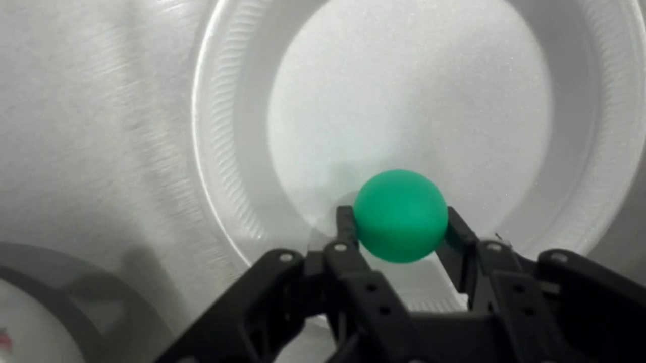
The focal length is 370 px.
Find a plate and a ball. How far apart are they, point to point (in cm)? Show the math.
Plate: at (476, 92), depth ≈ 19.5 cm
Ball: at (400, 204), depth ≈ 14.5 cm
Offset across the image ≈ 7.6 cm
Depth offset = 19.5 − 14.5 = 5.0 cm
Distance = √(offset across the image² + depth offset²) = √(7.6² + 5.0²) = 9.1 cm
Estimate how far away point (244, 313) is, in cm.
9.4
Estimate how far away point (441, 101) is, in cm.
19.5
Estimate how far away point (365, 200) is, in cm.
15.3
